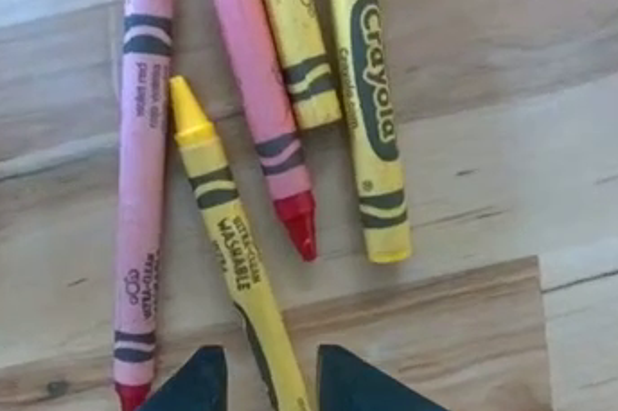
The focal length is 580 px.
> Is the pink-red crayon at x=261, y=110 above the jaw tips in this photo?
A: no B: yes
B: yes
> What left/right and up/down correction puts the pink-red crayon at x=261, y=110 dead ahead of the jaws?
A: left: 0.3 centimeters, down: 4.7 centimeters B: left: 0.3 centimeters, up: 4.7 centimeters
B: left: 0.3 centimeters, up: 4.7 centimeters
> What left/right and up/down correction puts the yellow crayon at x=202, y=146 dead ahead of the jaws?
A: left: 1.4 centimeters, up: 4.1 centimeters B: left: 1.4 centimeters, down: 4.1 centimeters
A: left: 1.4 centimeters, up: 4.1 centimeters
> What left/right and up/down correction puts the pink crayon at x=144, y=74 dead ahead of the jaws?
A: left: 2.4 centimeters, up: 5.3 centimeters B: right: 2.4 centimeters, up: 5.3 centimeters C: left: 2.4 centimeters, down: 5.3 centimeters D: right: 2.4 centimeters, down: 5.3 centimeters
A: left: 2.4 centimeters, up: 5.3 centimeters
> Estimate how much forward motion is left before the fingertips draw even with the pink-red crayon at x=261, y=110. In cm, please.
1.4 centimeters
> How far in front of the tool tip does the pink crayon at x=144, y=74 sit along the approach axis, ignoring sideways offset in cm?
1.5 centimeters
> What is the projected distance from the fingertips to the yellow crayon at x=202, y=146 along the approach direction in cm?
1.4 centimeters
